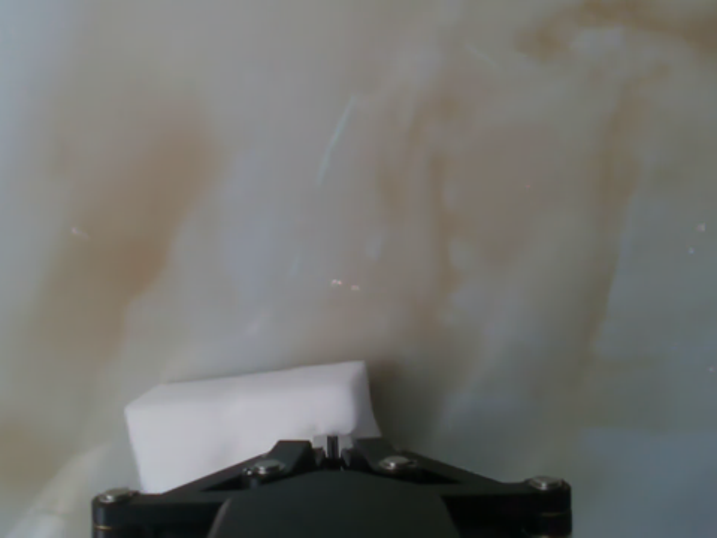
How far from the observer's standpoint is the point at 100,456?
31.6 cm

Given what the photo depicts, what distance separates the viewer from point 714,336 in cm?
27.1

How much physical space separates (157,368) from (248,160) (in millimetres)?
104

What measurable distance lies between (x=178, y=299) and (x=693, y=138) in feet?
0.694

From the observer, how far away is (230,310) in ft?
0.941

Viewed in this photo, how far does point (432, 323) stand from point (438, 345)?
0.034ft

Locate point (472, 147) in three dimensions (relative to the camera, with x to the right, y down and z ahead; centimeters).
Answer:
(4.3, -4.6, 25.7)

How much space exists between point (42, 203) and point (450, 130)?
0.170 meters

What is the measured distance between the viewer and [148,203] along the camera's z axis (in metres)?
0.276

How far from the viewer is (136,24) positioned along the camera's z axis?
254mm

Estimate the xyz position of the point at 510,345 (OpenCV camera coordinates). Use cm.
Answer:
(6.2, 3.2, 28.0)

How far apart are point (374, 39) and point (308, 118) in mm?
38

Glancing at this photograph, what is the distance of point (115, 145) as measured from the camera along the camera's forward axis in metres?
0.269

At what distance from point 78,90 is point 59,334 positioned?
107mm

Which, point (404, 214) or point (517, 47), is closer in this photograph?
point (517, 47)

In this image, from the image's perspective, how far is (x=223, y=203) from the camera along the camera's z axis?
0.273 m

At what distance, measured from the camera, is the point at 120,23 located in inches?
10.04

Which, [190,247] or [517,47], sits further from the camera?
[190,247]

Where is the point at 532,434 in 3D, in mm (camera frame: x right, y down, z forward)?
(74, 71, 292)

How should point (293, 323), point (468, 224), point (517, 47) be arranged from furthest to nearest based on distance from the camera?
point (293, 323) > point (468, 224) > point (517, 47)

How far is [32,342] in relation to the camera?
0.987 feet

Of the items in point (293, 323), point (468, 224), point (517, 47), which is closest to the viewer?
point (517, 47)

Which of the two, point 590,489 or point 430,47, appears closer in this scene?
point 430,47
